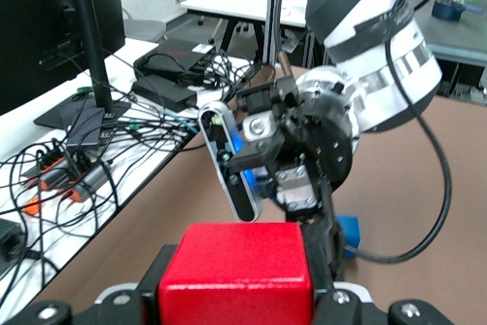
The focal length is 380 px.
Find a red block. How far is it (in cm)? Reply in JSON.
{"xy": [236, 292], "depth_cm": 11.0}
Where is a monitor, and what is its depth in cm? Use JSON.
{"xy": [38, 15], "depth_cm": 81.8}
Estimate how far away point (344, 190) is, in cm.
81.7
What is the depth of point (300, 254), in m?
0.13
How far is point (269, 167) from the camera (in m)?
0.33
